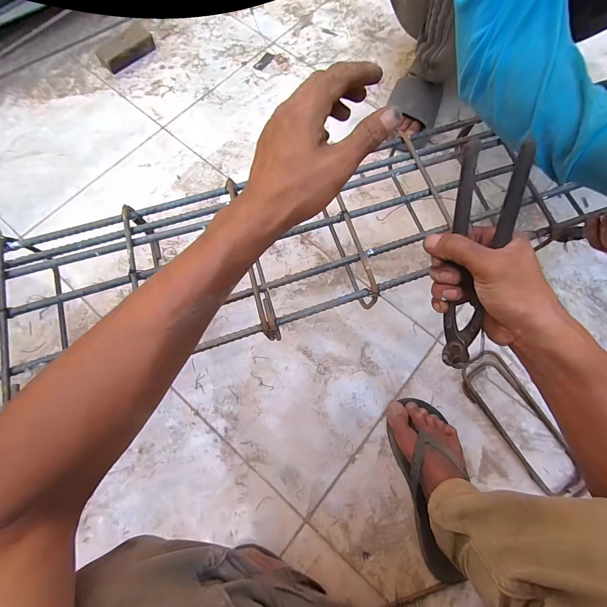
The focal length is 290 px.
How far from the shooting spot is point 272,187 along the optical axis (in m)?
0.221

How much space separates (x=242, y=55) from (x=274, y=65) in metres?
0.096

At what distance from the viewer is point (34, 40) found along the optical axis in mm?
814

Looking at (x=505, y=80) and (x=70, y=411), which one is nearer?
(x=70, y=411)

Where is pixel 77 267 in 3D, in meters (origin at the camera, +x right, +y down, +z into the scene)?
(-0.487, -0.077, 0.631)

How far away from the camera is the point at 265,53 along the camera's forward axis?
79.5 centimetres

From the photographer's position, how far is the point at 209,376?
557 millimetres

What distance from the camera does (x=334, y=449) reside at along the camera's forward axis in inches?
20.48

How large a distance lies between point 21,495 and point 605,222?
0.575 metres

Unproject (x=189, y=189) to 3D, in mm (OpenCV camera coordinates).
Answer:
(-266, -265, 684)

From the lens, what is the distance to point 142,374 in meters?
0.192

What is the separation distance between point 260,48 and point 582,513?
1.074 metres

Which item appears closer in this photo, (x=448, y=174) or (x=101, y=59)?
(x=448, y=174)

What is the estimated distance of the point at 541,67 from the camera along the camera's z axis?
292mm

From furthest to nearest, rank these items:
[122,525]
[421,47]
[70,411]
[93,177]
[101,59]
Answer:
[101,59] → [93,177] → [421,47] → [122,525] → [70,411]

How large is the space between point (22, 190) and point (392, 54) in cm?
100.3

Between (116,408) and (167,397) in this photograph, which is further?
(167,397)

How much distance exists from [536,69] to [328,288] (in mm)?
419

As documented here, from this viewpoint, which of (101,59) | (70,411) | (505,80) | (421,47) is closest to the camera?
(70,411)

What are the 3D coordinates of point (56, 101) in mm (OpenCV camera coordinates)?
(-637, -522, 756)

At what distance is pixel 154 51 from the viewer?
0.797 metres

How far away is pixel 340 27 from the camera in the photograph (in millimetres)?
828

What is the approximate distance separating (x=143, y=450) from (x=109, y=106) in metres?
0.830
